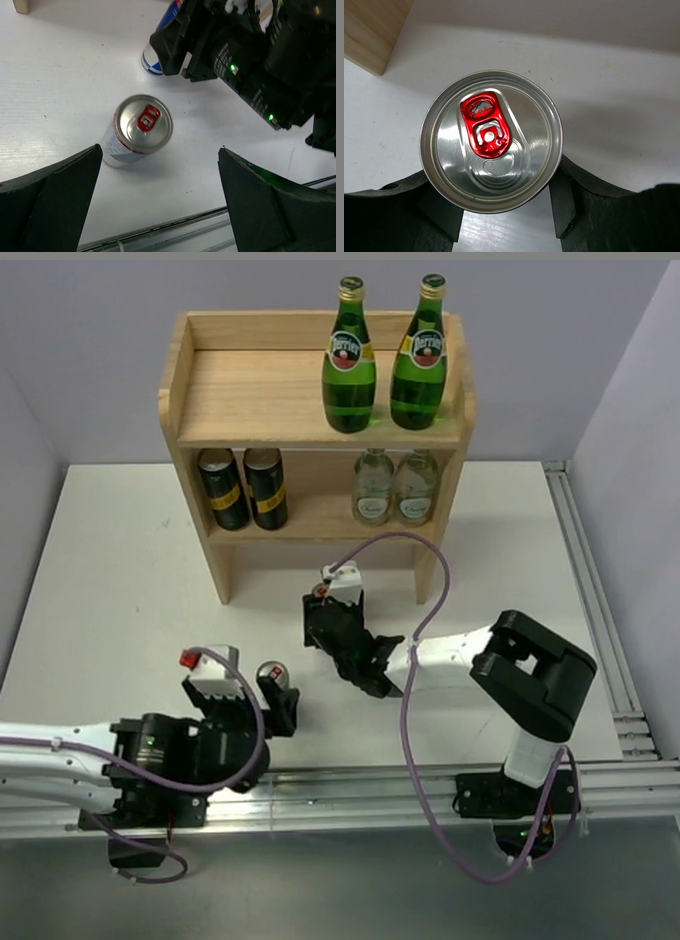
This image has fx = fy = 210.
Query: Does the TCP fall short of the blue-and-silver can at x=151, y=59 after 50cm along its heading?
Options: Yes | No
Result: No
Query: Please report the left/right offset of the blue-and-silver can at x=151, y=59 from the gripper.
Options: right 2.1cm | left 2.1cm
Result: left 2.1cm
